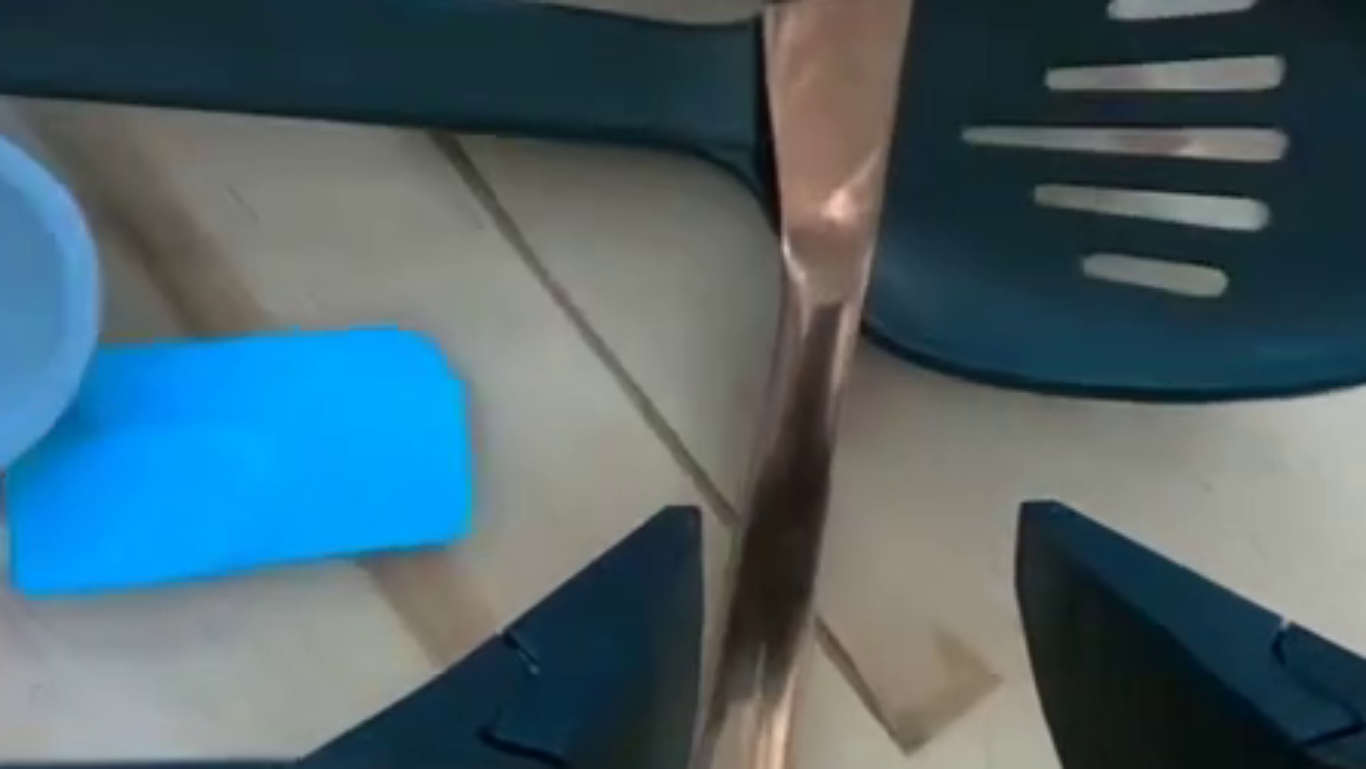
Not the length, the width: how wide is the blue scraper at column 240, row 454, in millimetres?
I'd estimate 30 millimetres.

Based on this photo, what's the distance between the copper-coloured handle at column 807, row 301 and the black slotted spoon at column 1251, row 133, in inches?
That's roughly 2.5 inches.

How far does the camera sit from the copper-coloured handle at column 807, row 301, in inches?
About 5.1 inches from the camera.

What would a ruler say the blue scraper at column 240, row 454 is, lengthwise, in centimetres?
I'd guess 5.8 centimetres.

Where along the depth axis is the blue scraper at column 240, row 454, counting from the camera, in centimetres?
13.2 centimetres or so.

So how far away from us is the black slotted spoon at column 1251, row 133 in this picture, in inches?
Roughly 5.2 inches.

